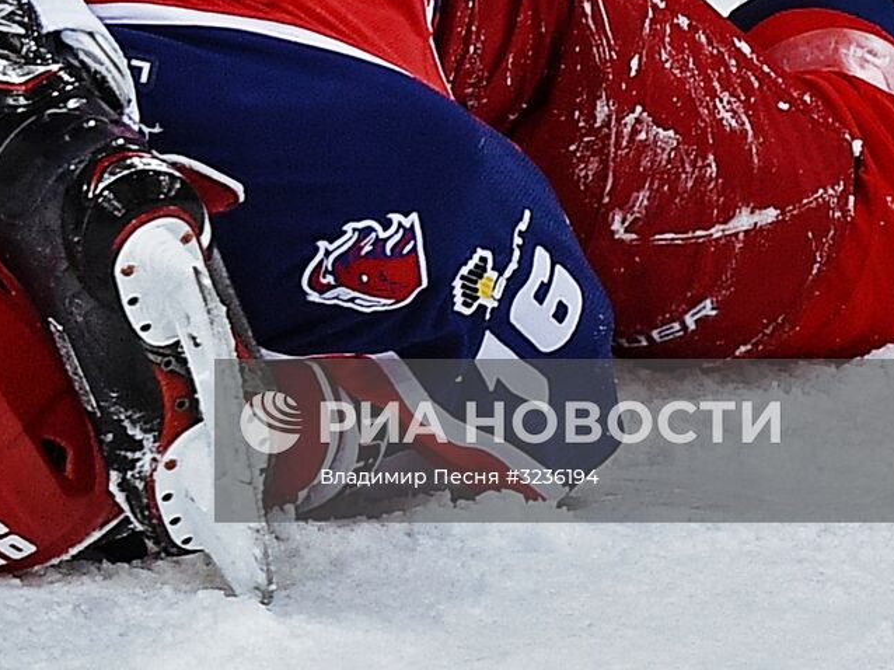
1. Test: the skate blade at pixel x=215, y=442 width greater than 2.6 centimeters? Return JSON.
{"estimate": true}
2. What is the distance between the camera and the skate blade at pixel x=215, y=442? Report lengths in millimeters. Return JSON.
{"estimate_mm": 2061}
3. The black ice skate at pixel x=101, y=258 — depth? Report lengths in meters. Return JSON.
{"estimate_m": 2.027}
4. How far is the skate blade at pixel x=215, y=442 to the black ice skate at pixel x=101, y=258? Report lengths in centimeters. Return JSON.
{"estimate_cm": 11.8}
